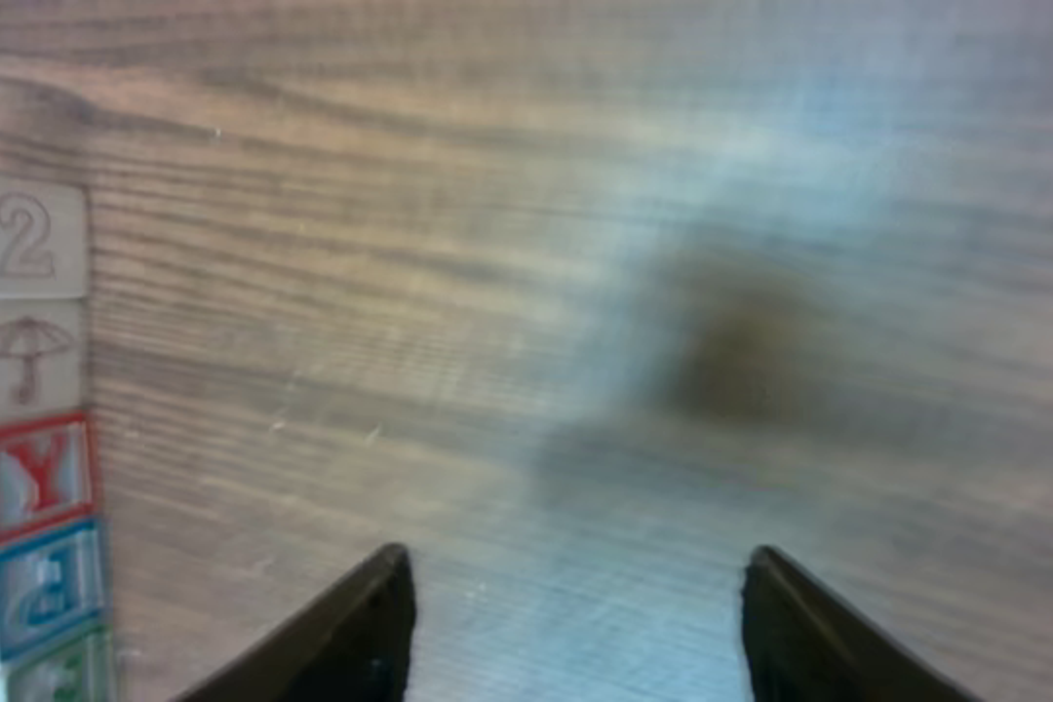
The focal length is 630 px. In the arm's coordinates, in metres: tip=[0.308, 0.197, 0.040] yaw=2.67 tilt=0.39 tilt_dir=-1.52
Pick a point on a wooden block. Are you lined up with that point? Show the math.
Wooden block: pixel (20, 215)
Where the gripper would land: (620, 483)
Offset right in the image ≈ -0.149 m
Offset up in the image ≈ 0.061 m
Image right, in the arm's axes = (cos(yaw), sin(yaw)) = (cos(2.67), sin(2.67)) = (-0.891, 0.454)
Image up, in the arm's axes = (-sin(yaw), cos(yaw)) = (-0.454, -0.891)
Move = offset right * image right + offset up * image up = -0.149 * (-0.891, 0.454) + 0.061 * (-0.454, -0.891) = (0.105, -0.122) m
Goal = tip + move = (0.308, 0.197) + (0.105, -0.122) = (0.413, 0.075) m
Distance to move = sqrt(0.105^2 + (-0.122)^2) = 0.161 m
Lined up (within 0.02 m)? 0.161 >= 0.02, so no
